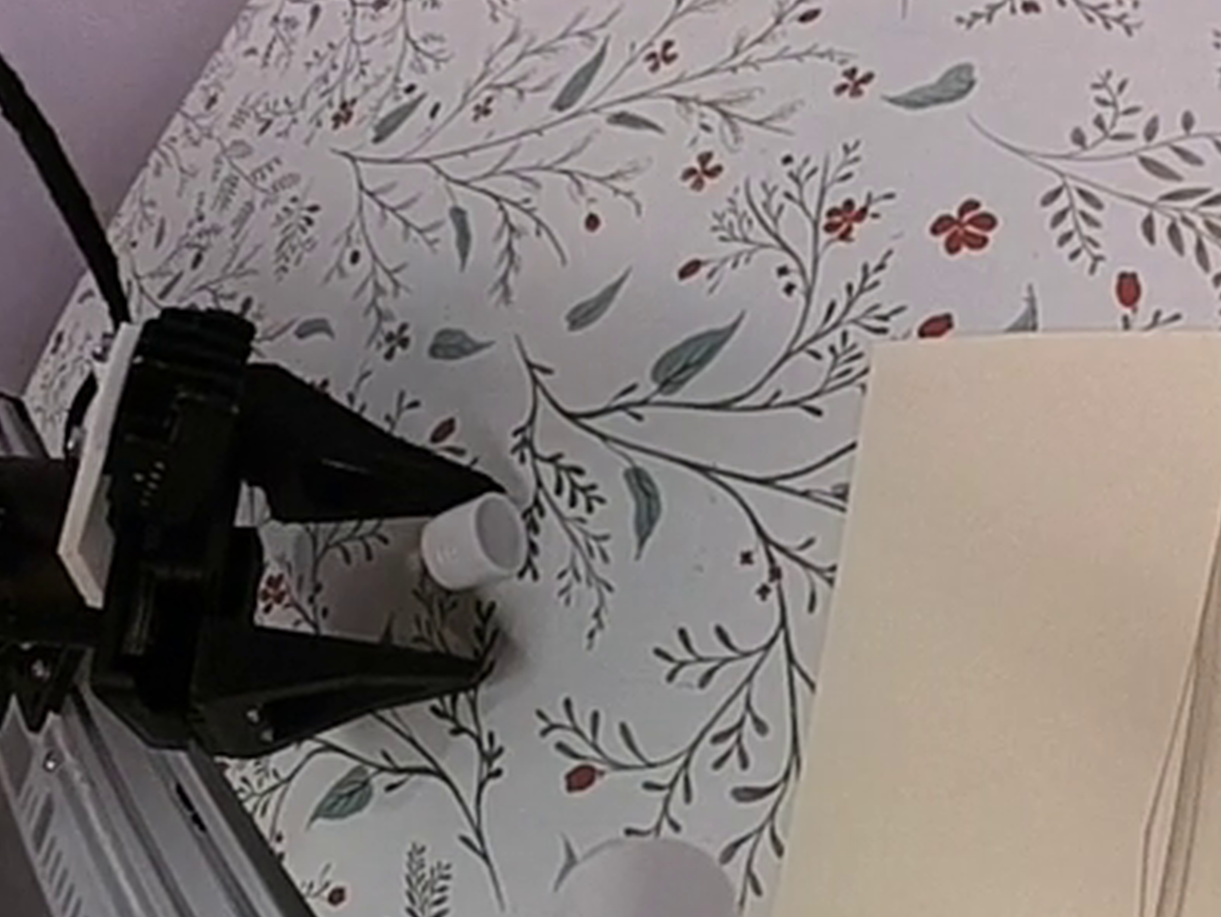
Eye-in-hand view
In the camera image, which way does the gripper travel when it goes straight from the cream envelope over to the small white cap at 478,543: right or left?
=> left
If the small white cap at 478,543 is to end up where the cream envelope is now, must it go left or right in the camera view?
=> right
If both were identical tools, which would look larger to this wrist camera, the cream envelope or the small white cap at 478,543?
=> the cream envelope
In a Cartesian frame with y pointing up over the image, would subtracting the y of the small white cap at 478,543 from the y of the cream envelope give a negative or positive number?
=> negative
